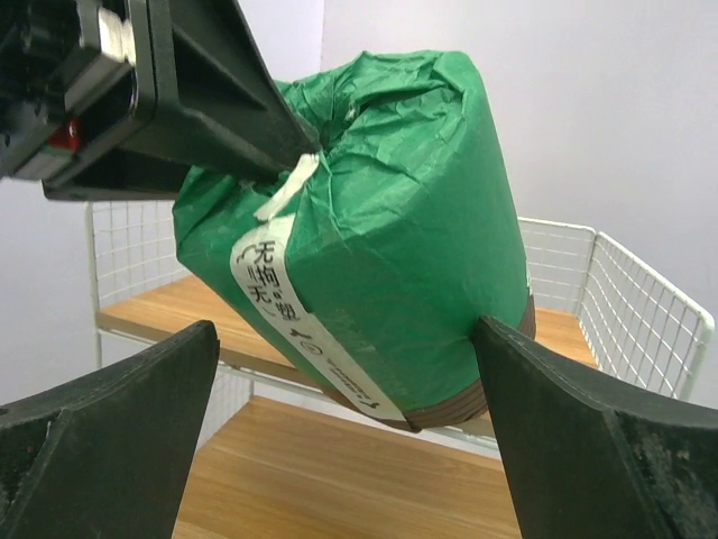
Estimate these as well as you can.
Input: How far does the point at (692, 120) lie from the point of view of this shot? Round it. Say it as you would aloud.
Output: forty-seven centimetres
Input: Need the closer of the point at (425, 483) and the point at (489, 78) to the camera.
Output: the point at (425, 483)
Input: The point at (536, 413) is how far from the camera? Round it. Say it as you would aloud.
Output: ten centimetres
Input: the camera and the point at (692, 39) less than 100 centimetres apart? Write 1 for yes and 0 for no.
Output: 1
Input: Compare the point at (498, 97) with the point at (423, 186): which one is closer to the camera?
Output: the point at (423, 186)
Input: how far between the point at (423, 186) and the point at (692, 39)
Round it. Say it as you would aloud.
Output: fifty-two centimetres
